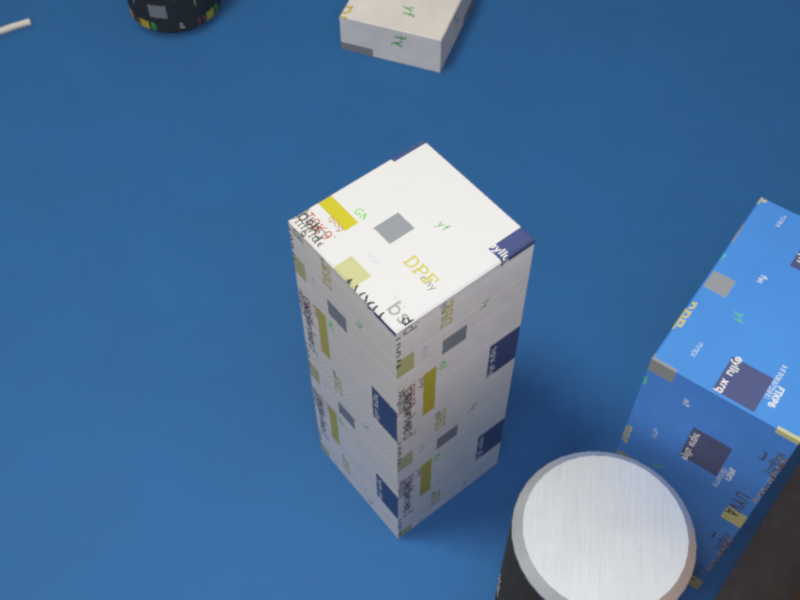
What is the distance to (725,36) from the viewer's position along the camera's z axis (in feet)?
2.43

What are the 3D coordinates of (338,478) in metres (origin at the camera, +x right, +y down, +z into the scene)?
(-0.033, 0.095, 0.543)

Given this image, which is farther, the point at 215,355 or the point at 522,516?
the point at 215,355

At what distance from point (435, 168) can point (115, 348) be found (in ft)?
0.88

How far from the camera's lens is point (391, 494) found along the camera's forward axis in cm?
48.7

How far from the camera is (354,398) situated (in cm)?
45.1

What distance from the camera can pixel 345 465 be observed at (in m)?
0.53

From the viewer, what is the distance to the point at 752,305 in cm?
40.7

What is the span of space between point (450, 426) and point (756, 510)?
0.603 ft

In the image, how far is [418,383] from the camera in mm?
407

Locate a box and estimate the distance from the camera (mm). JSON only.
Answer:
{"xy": [410, 330], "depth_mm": 371}

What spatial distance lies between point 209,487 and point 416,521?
0.11 metres

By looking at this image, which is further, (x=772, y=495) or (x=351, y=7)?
(x=351, y=7)

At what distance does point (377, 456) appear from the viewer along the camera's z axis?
0.47m

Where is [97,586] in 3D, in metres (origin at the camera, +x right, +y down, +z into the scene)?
(-0.151, 0.143, 0.510)

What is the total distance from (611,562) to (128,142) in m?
0.44

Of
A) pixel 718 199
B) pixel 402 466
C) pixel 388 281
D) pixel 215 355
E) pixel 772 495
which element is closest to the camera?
pixel 388 281

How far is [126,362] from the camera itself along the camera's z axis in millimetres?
585
